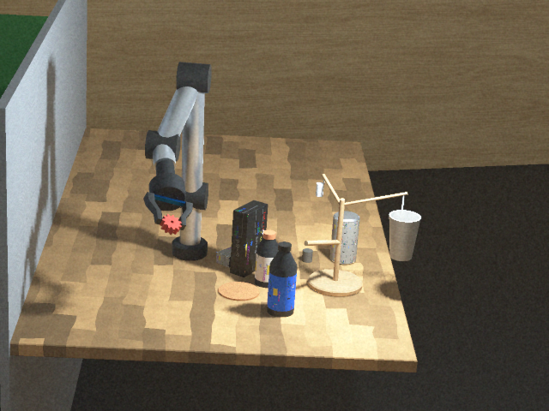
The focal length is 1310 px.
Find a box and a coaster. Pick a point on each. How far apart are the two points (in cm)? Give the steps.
Box: at (247, 236), depth ≈ 312.5 cm
Coaster: at (238, 291), depth ≈ 307.8 cm
Gap across the image ≈ 12.9 cm
Depth gap = 312.5 - 307.8 = 4.7 cm
Straight-line distance = sqrt(gap across the image^2 + depth gap^2) = sqrt(12.9^2 + 4.7^2) = 13.7 cm
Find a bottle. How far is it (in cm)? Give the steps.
Location: (282, 282)
Edges: (279, 317), (285, 242)
Size in the image = sqrt((285 - 279)^2 + (317 - 242)^2) = 75 px
Actual size ≈ 17.6 cm
Distance = focal length * actual size / size in the image = 1310 * 17.6 / 75 = 307.4 cm
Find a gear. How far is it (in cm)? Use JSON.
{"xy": [171, 224], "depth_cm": 287.8}
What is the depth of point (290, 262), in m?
2.938
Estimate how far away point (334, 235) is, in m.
3.248
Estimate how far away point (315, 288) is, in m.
3.107
